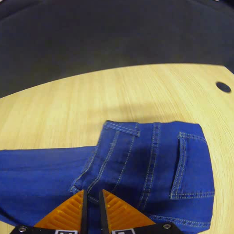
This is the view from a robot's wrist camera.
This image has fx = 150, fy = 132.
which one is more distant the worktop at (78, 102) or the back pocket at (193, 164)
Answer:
The worktop, by depth.
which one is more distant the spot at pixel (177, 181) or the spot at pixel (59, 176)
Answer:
The spot at pixel (59, 176), by depth.
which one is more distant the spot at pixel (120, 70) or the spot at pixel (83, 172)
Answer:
The spot at pixel (120, 70), by depth.
